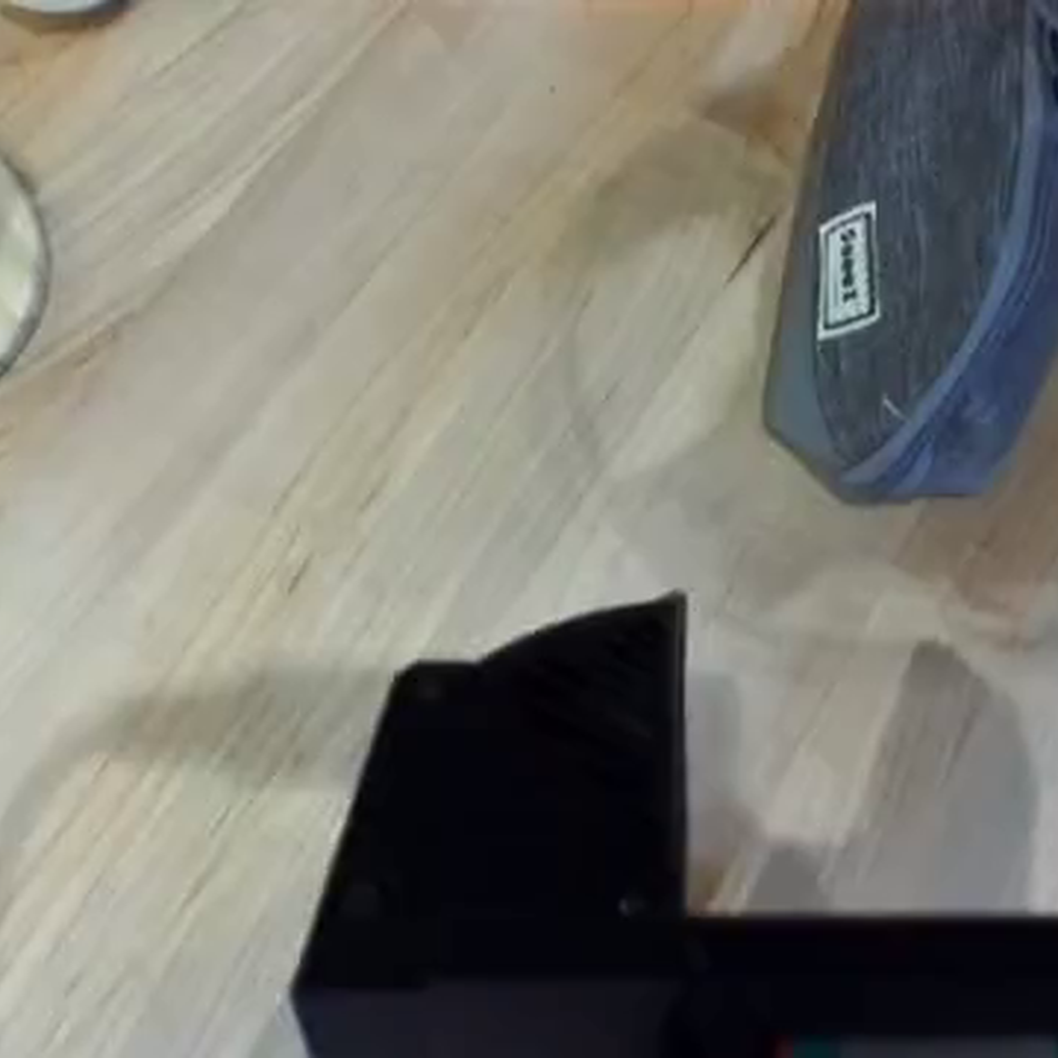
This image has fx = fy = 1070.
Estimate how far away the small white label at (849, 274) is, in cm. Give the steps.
Real size ≈ 3.8 cm
Edges: (849, 210), (849, 333)
Size in pixels = 333 − 210 = 123 px
Depth = focal length × real size ÷ size in pixels = 1070 × 3.8 ÷ 123 = 33.1 cm
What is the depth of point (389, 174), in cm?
33.4
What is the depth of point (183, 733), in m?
0.285
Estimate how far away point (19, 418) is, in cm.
29.6
